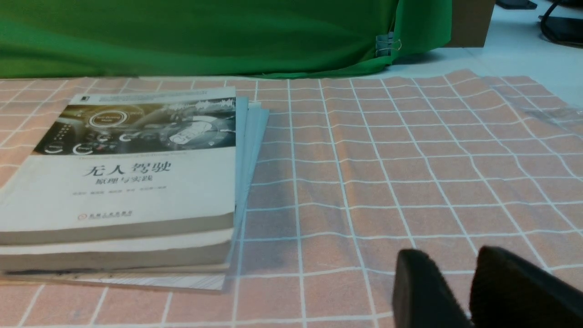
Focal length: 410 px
> From the camera, how far is the spot at <448, 28>?
64.2 centimeters
> For the spot at <187, 110> and the spot at <174, 52>, which is farther from the camera?
The spot at <174, 52>
> please estimate depth for the spot at <147, 125>
40.3 centimeters
> What distance separates the spot at <276, 192> from the camera?
38.4 centimeters
> i need the depth for the spot at <63, 165>
34.9 centimeters
> How far is the spot at <328, 192> from me, looking through this camera?
38.3 centimeters
